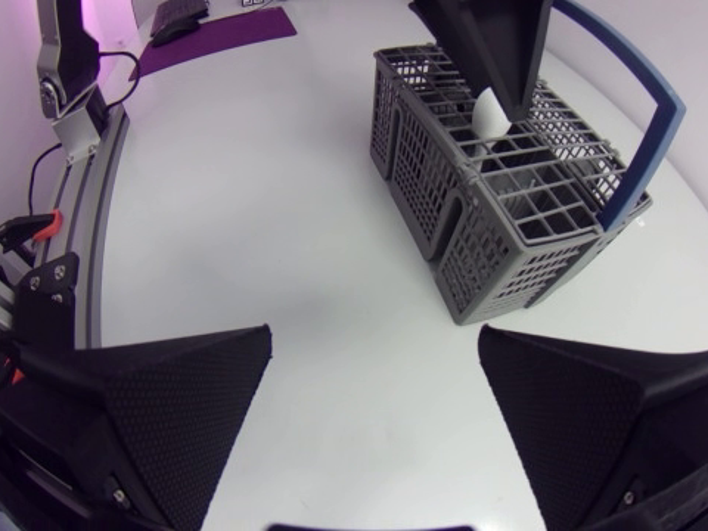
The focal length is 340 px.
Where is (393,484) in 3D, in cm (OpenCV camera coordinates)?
(2.4, 15.1, 19.4)

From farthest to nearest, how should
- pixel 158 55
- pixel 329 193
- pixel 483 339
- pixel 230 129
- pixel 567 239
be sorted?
pixel 158 55 > pixel 230 129 > pixel 329 193 > pixel 567 239 > pixel 483 339

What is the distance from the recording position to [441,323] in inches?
10.01

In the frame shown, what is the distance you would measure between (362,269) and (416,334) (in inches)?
2.76

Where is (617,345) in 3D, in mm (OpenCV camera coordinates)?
(245, 80, 238)

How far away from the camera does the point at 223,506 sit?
0.18 m

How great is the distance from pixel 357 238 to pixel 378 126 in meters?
0.11

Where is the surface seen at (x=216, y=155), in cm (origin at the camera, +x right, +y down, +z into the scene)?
(-16.1, -12.4, 34.9)

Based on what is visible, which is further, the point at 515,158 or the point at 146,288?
the point at 146,288

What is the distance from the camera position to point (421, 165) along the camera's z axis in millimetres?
238

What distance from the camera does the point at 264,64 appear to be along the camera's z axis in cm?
46.6

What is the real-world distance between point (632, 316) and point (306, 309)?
31.8 centimetres

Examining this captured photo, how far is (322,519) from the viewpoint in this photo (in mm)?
180

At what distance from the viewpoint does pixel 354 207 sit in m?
0.31

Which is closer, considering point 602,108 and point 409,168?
point 409,168

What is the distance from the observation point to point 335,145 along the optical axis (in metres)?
0.36

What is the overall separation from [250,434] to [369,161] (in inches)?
11.10

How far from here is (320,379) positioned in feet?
0.76

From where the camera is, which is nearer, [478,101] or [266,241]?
[478,101]

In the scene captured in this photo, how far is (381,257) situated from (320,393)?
123mm

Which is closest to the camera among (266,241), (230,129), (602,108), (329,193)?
(266,241)

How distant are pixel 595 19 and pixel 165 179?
411 millimetres

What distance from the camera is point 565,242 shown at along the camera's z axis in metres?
0.15
